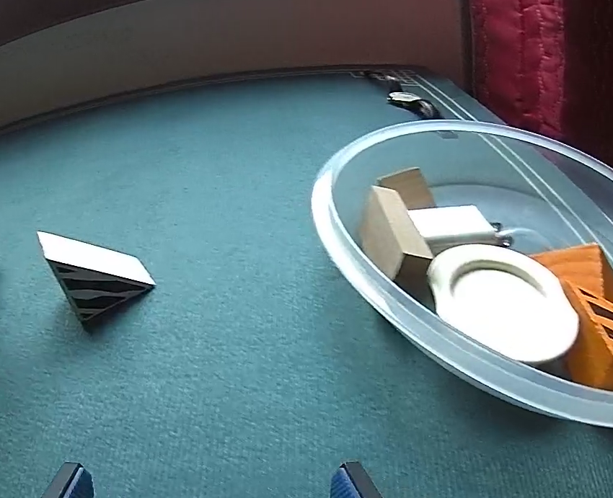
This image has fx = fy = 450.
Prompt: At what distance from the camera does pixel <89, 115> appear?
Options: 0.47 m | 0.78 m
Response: 0.47 m

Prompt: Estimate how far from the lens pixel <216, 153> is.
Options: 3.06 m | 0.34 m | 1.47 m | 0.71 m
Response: 0.34 m

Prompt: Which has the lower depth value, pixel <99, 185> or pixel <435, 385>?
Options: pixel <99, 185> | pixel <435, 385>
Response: pixel <435, 385>

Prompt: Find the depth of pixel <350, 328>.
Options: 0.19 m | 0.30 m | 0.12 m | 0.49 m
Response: 0.19 m

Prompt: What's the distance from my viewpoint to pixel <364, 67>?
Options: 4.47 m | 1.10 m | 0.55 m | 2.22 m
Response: 0.55 m

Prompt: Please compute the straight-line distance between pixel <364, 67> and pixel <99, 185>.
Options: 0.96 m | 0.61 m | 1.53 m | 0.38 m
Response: 0.38 m

